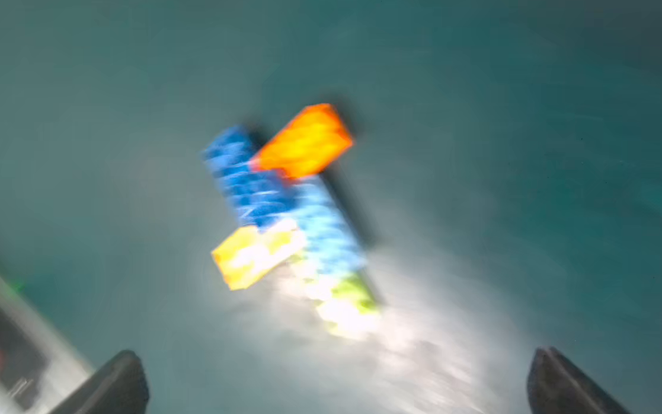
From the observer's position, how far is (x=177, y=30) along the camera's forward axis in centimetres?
33.4

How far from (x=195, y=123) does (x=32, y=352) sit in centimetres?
29.8

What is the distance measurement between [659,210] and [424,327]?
14.8 cm

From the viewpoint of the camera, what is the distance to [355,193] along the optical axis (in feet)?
0.94

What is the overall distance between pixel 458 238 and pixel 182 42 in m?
0.27

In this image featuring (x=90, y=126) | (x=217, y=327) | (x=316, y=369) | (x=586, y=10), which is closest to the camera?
(x=586, y=10)

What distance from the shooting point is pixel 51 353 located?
1.386 ft

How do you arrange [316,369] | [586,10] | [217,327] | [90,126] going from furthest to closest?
[90,126] > [217,327] > [316,369] > [586,10]

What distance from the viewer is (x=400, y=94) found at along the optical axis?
0.27 meters

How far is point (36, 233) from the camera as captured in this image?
0.42m

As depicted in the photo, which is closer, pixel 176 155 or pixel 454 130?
pixel 454 130

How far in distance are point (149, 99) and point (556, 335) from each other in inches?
13.91

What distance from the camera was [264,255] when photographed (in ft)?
0.99

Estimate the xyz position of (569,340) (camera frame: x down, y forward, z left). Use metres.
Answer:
(0.071, 0.249, -0.139)

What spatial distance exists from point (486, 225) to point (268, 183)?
0.484 ft

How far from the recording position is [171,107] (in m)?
0.34

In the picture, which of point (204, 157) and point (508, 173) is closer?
point (508, 173)

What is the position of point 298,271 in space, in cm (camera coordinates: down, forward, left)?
(4.3, 30.8, 2.5)

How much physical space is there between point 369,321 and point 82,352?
0.983 feet

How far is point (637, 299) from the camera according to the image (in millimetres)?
235

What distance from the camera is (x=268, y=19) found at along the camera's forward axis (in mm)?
300

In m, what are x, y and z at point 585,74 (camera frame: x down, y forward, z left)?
(-0.074, 0.232, -0.150)

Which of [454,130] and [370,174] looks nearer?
[454,130]
